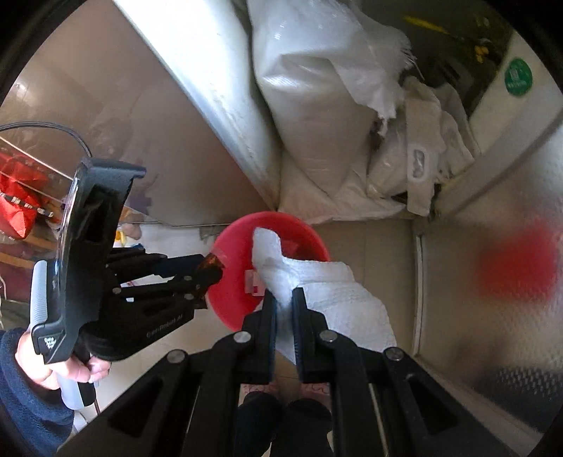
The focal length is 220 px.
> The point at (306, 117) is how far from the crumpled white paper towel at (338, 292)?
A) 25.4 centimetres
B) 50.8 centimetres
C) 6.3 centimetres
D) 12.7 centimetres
A
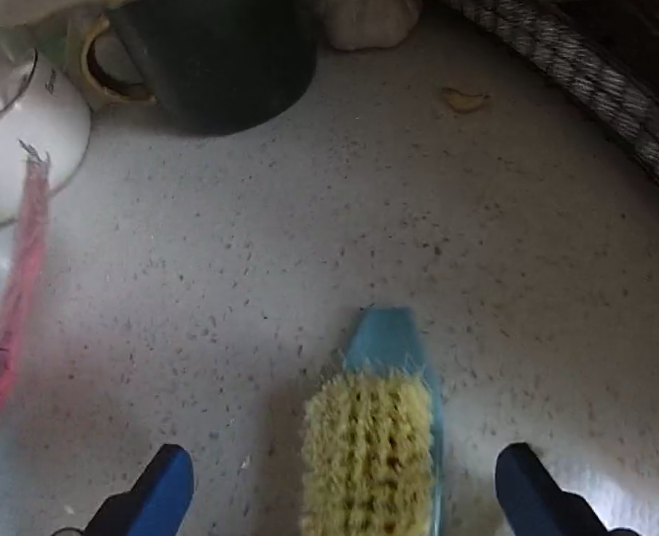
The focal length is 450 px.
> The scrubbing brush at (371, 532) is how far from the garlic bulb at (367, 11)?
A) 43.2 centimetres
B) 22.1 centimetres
B
